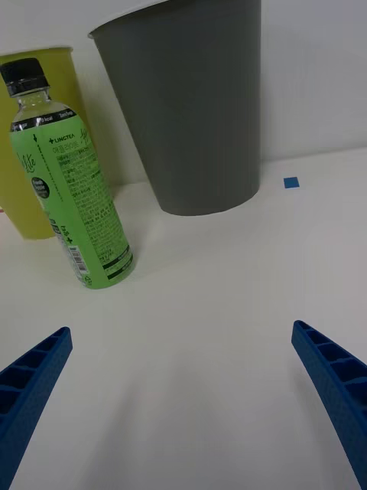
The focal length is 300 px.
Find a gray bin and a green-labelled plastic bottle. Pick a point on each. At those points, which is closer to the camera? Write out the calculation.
Gray bin: at (191, 99), depth ≈ 32.1 cm
Green-labelled plastic bottle: at (70, 180), depth ≈ 25.1 cm
Compare the depths: 25.1 < 32.1
Answer: green-labelled plastic bottle
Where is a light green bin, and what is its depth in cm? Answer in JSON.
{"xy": [17, 195], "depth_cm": 41.2}
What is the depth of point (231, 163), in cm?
37.0
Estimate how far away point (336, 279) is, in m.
0.250
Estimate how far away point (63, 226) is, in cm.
27.1
